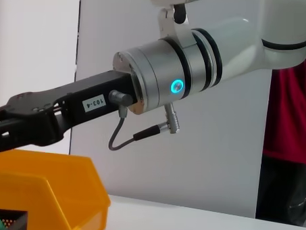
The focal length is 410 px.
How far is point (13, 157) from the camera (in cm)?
57.1
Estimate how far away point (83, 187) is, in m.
0.57
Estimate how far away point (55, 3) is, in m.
0.77
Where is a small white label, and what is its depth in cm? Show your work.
Location: (95, 102)
Endpoints: (84, 106), (104, 99)
Apparent span = √((104 - 84)² + (106 - 99)²) = 21 px
True span ≈ 1.9 cm
Distance from the camera = focal length × true span / apparent span = 410 × 1.9 / 21 = 37.1 cm
